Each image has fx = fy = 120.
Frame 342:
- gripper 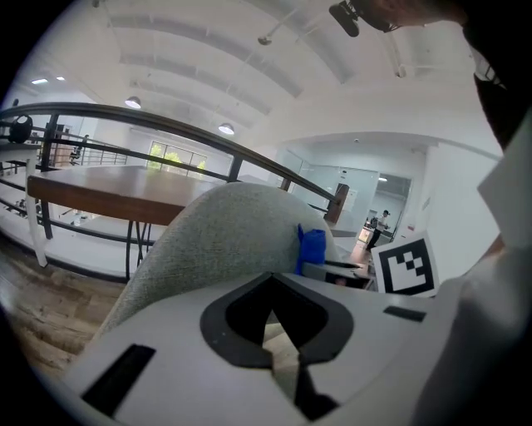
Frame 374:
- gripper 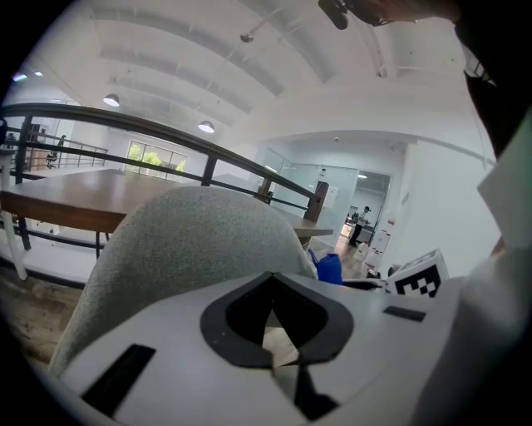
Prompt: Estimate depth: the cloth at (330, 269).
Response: 193 millimeters

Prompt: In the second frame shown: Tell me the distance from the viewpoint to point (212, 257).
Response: 153 millimeters

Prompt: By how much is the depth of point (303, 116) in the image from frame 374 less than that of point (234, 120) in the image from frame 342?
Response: 2339 millimeters

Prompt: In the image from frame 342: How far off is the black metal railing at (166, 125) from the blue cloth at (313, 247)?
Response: 861 millimeters

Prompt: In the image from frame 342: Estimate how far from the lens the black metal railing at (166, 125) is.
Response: 483 millimeters

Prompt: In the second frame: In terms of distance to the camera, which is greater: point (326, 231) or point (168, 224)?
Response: point (326, 231)

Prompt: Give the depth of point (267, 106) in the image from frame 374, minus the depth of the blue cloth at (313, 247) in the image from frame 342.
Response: 2961 millimeters

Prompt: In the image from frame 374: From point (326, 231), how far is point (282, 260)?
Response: 404 millimeters

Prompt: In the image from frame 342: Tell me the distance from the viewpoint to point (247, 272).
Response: 149 millimeters

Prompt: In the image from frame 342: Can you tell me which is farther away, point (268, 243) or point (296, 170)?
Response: point (296, 170)

